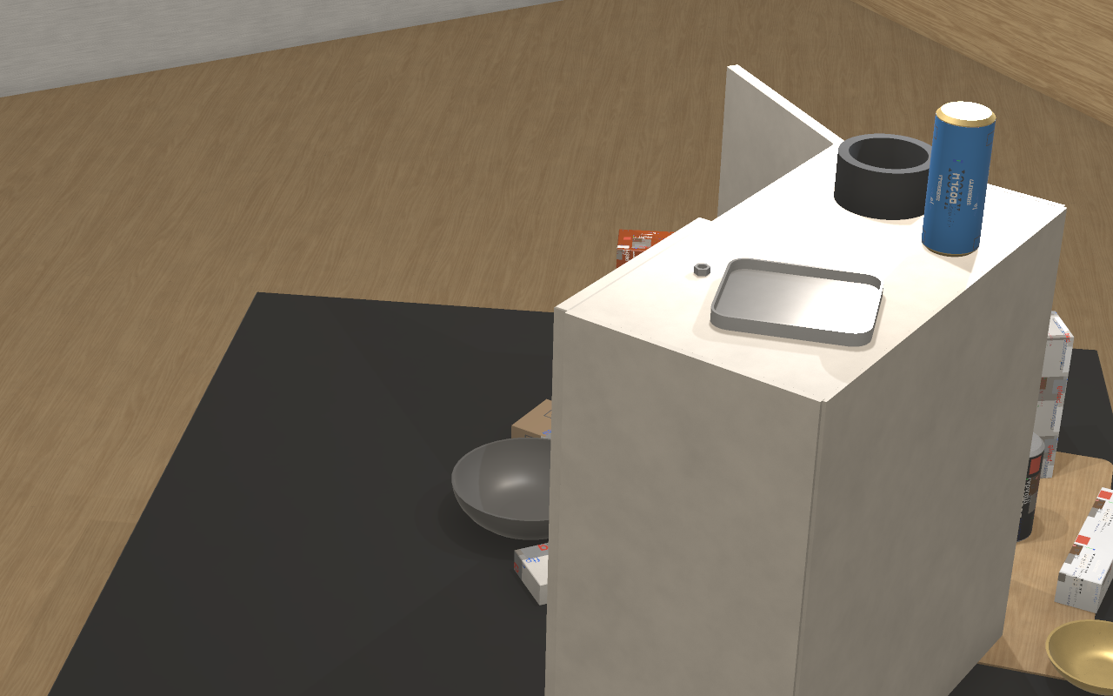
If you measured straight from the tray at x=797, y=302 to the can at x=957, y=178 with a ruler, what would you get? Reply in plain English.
The tray at x=797, y=302 and the can at x=957, y=178 are 0.19 meters apart.

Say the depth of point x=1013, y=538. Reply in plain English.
Looking through the camera, point x=1013, y=538 is about 2.19 meters away.

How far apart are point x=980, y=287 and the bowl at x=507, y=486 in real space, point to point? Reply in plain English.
Between point x=980, y=287 and the bowl at x=507, y=486, the distance is 0.77 meters.

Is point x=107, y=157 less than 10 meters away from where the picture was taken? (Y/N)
Y.

